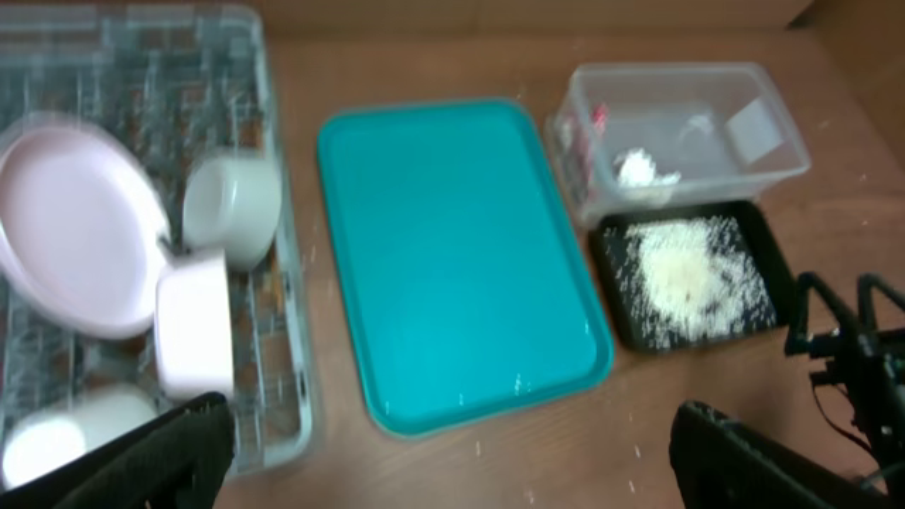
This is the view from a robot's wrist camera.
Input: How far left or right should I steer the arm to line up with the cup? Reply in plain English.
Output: The side-to-side move that centers the gripper on the cup is 0.282 meters left.
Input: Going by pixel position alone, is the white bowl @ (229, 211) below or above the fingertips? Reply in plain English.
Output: In the image, the white bowl @ (229, 211) is above the fingertips.
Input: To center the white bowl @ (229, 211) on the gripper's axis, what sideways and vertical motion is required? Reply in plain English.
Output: The in-plane displacement from the gripper axis to the white bowl @ (229, 211) amounts to 0.206 meters left and 0.076 meters down.
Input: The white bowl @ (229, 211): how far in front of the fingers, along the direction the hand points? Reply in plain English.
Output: Measured along the approach axis, the fingertips are short of the white bowl @ (229, 211) by 0.323 meters.
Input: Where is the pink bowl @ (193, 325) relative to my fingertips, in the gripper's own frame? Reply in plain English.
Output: In the end effector's own frame, reaching the pink bowl @ (193, 325) takes a move of 0.193 meters left, 0.123 meters down and 0.209 meters forward.
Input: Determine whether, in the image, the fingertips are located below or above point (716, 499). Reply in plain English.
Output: In the image, the fingertips are above point (716, 499).
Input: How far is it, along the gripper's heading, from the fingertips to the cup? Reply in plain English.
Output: Along where the gripper points, the separation between its tips and the cup is 0.173 meters.
